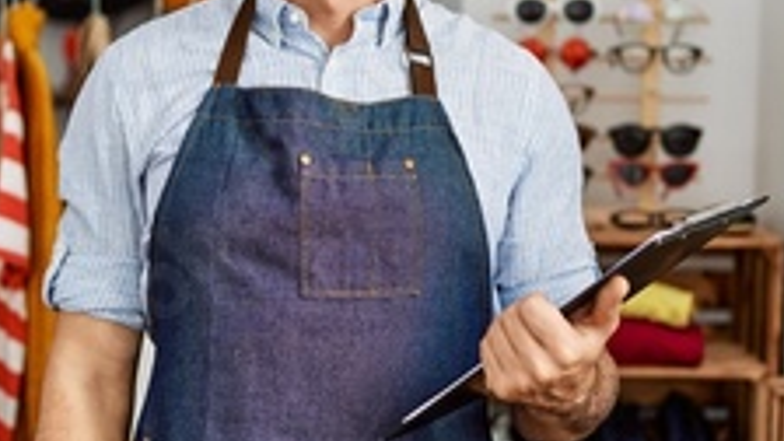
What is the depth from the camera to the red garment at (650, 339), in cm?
253.1
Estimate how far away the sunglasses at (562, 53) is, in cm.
275.8
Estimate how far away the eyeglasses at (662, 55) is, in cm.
271.9
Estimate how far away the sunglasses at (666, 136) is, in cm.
268.0
